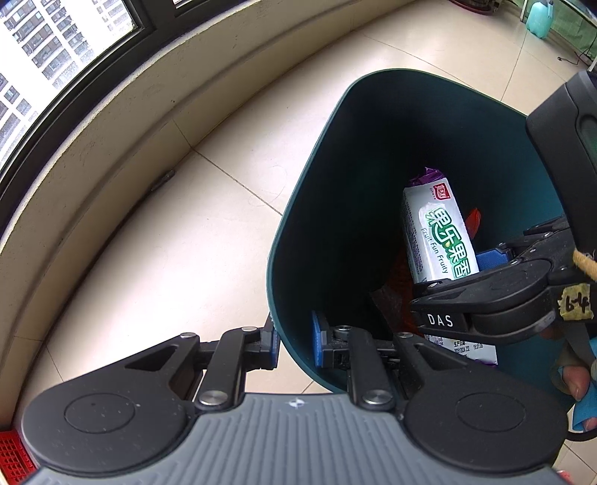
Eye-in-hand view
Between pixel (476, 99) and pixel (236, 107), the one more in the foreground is pixel (476, 99).
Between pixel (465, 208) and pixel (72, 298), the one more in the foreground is pixel (465, 208).
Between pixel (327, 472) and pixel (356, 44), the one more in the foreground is pixel (327, 472).
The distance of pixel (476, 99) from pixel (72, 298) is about 29.8 in.
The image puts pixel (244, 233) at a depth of 18.6 in.
